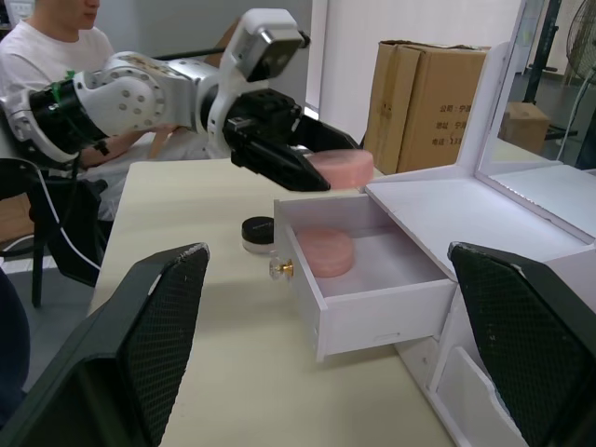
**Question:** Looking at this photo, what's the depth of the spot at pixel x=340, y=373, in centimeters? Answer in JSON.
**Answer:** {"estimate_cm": 30}

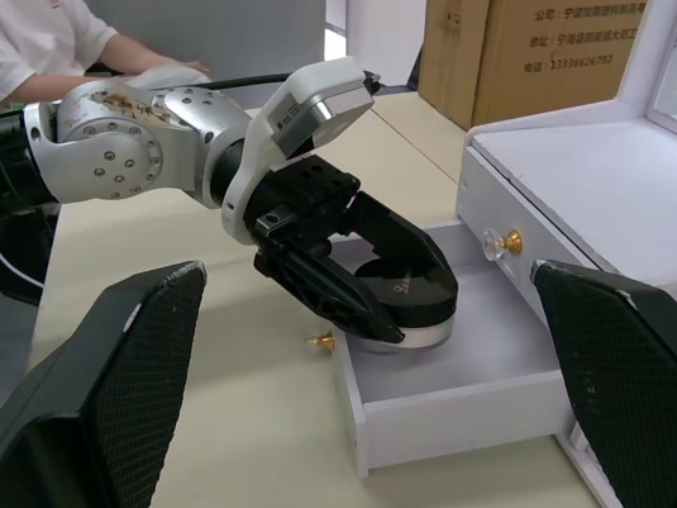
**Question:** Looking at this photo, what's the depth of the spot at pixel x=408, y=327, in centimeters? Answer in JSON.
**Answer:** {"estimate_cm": 24}

